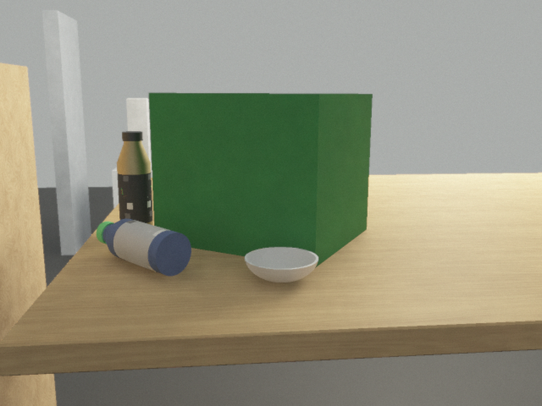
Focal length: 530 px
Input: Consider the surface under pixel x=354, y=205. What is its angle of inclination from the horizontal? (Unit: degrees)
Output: 90°.
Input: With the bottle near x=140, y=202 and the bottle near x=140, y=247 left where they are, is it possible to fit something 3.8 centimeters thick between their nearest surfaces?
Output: Yes.
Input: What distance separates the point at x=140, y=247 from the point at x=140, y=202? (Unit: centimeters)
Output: 18.9 centimeters.
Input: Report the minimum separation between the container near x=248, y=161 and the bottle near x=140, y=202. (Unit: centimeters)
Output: 4.3 centimeters.
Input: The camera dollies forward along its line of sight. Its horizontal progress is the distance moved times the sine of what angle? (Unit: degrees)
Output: 78°.
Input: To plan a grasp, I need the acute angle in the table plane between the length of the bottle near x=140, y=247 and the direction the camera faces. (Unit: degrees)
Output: 48°.
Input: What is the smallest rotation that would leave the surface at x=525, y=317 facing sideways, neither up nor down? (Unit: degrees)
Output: 89°.
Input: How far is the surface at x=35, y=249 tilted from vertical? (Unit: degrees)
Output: 0°.
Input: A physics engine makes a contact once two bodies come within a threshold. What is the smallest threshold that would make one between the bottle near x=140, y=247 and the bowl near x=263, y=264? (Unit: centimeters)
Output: 6.7 centimeters.
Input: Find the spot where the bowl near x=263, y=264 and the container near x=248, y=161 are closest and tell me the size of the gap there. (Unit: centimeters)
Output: 0.6 centimeters.
